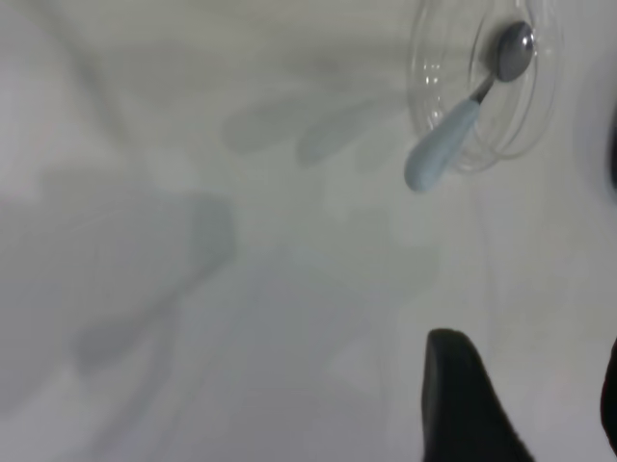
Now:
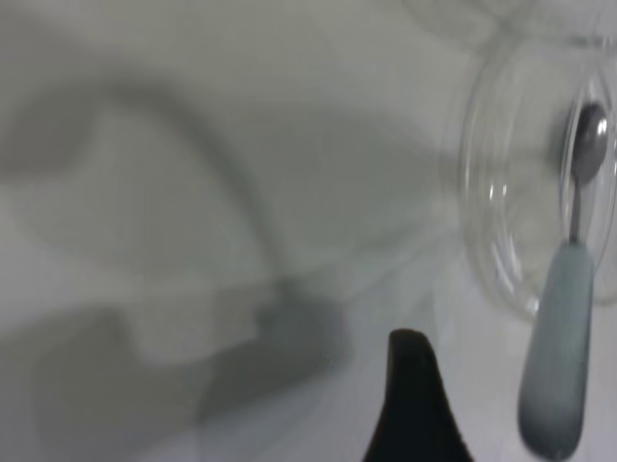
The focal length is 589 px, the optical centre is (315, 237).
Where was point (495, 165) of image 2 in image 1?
[436, 52]
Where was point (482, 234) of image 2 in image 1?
[422, 100]
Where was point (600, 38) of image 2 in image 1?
out of view
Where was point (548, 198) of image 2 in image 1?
[477, 85]
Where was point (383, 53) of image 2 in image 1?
out of view
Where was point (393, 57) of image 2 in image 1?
out of view
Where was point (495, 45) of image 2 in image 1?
out of view
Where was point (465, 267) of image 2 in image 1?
[407, 121]
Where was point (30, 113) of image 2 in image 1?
out of view
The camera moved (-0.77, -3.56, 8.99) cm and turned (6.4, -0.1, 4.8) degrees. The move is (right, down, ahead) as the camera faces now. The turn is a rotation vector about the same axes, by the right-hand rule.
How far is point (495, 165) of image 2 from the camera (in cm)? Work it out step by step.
In image 1: (436, 52)
Lens distortion: small
Without the rotation = (436, 52) rotated by (-6.4, 0.1, -4.8) degrees = (421, 113)
Parallax in x = 421 - 495 = -74 px
Pixels from centre = 421 - 315 = 106 px
Depth = (focal length * move right - pixels from centre * move ahead) / parallax = (589 * (-0.77) - 106 * 8.99) / (-74) = (-453.53 - 952.94) / (-74) = -1406.47 / (-74) = 19.0 cm
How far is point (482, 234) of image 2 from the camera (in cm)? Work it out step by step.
In image 1: (422, 100)
Lens distortion: small
Without the rotation = (422, 100) rotated by (-6.4, 0.1, -4.8) degrees = (412, 159)
Parallax in y = 159 - 234 = -75 px
Pixels from centre = 159 - 237 = -78 px
Depth = (focal length * move down - pixels from centre * move ahead) / parallax = (589 * (-3.56) - (-78) * 8.99) / (-75) = (-2096.84 - (-701.22)) / (-75) = -1395.62 / (-75) = 18.6 cm
